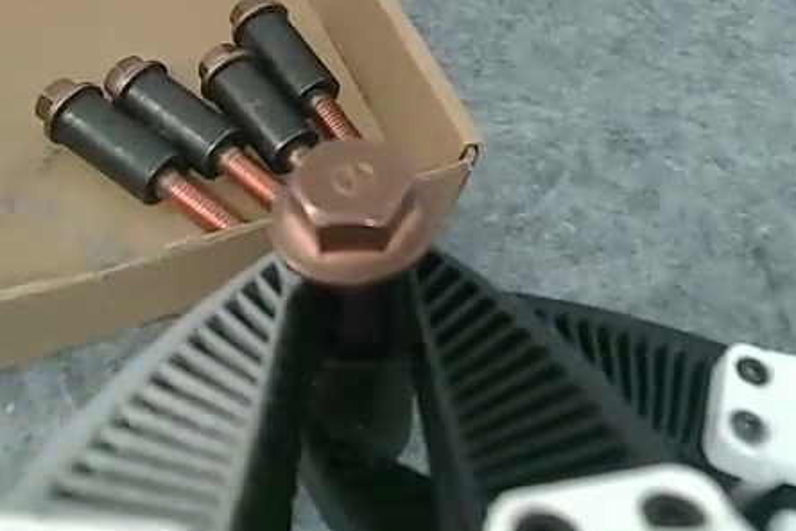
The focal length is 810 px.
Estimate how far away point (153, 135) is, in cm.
26.0
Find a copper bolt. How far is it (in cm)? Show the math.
Location: (352, 226)
Opposite edges: (292, 268), (405, 168)
Apparent size = √((405 - 292)² + (268 - 168)²) = 151 px
True size ≈ 2.1 cm
Distance = focal length · true size / apparent size = 810 · 2.1 / 151 = 11.3 cm
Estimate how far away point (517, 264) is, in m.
0.273
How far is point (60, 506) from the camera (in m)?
0.075
